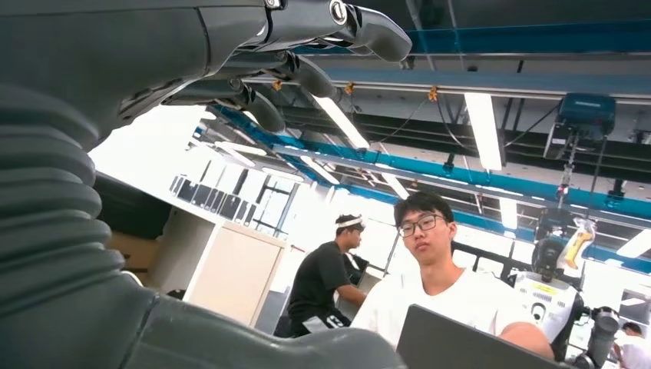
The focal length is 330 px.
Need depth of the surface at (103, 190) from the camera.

28 inches

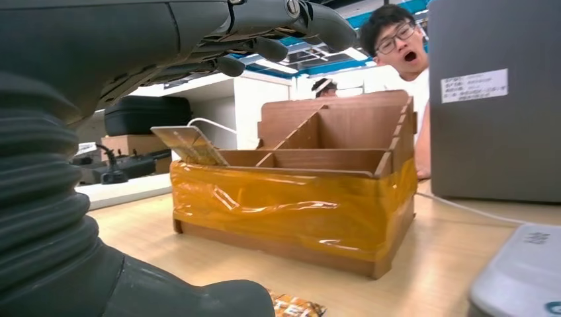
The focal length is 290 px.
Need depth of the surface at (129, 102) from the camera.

29 inches

